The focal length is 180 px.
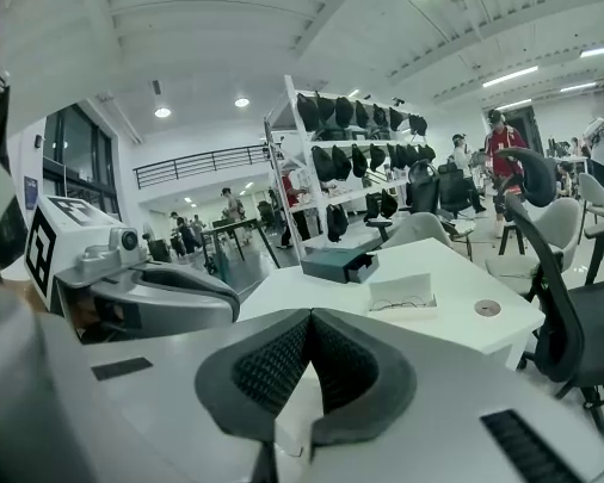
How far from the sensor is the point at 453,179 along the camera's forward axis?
8.047 ft

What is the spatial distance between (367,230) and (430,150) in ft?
5.053

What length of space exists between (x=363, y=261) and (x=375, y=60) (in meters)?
3.149

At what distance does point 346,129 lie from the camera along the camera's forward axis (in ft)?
5.002

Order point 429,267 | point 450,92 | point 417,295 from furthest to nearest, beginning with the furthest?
1. point 450,92
2. point 429,267
3. point 417,295

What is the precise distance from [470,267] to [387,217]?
1.196 m

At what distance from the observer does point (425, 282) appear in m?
0.412

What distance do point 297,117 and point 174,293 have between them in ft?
4.453

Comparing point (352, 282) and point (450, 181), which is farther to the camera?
point (450, 181)

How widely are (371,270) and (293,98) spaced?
1.265 meters

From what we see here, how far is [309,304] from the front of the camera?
0.555 meters

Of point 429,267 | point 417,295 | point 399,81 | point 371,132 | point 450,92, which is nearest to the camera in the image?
point 417,295

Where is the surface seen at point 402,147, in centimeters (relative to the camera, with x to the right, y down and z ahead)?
(107.2, -98.8, 159.5)

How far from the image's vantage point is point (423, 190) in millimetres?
1151

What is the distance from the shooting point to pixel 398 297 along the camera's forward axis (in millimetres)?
452

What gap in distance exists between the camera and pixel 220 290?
12.7 cm

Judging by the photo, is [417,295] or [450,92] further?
[450,92]

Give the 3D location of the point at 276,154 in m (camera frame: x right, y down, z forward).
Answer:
(-0.261, -0.855, 1.648)

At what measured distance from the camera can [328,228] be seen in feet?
4.045

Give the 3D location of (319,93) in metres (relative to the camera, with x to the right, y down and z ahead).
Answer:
(0.125, -1.153, 1.138)

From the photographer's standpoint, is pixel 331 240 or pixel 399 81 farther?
pixel 399 81

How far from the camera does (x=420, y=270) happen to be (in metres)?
0.537

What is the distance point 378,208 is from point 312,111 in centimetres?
93.6
